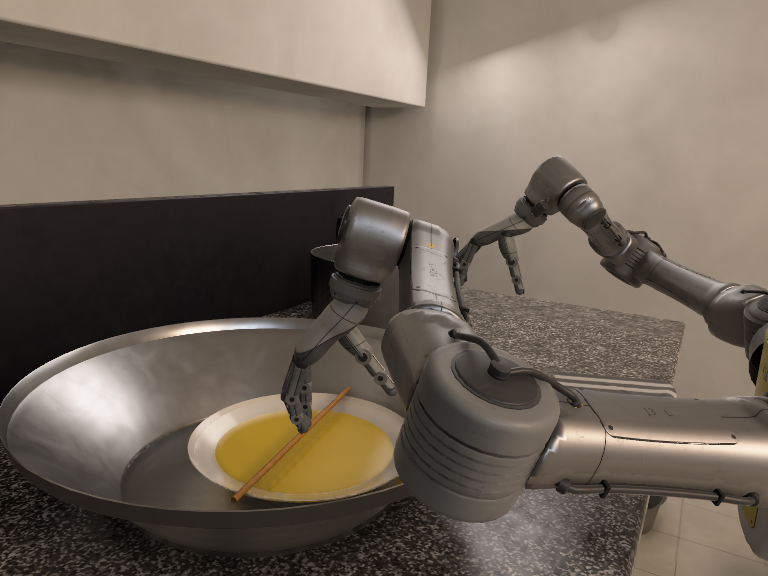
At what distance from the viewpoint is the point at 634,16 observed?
2.65 meters

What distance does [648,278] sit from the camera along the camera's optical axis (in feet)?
4.03

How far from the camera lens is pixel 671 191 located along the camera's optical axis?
2.70 meters

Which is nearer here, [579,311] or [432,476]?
[432,476]

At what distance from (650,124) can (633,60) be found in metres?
0.29

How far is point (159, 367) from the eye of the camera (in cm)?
123.6

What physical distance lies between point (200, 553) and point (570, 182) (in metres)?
0.83

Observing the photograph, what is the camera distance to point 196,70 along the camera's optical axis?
6.578ft

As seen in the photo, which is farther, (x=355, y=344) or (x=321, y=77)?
(x=321, y=77)

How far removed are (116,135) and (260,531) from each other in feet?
5.52

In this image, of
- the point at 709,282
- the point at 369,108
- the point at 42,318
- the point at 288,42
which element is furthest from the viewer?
the point at 369,108

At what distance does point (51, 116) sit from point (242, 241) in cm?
67.0

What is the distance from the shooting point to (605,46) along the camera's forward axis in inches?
107.38

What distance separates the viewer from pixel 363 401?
1.23m

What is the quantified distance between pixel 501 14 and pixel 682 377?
1.93 metres

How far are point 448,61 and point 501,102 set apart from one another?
35.9cm

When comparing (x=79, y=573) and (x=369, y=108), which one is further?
(x=369, y=108)

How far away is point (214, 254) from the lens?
177.7 cm

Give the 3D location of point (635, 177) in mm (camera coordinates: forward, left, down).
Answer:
(2760, -1148, -505)

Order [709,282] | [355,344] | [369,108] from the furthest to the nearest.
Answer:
[369,108], [709,282], [355,344]

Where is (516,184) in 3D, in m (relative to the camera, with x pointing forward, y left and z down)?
(3.027, -0.664, -0.518)

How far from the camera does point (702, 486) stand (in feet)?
1.58

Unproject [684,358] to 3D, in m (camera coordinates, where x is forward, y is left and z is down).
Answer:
(2.791, -1.387, 0.326)
